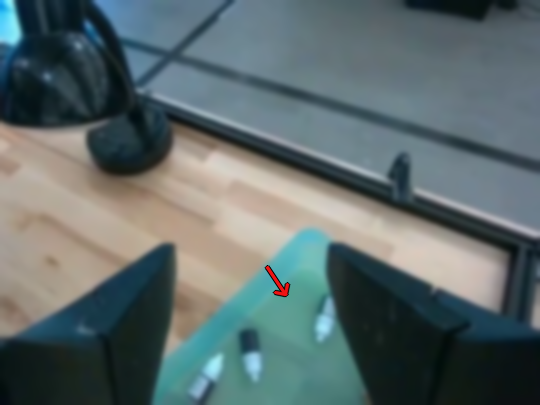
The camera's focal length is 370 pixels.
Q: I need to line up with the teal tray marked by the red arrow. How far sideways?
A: Approximately 58 millimetres to the right.
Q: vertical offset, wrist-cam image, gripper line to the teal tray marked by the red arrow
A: 191 millimetres down in the wrist view.
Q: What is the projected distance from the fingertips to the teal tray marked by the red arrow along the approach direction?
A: About 255 millimetres.
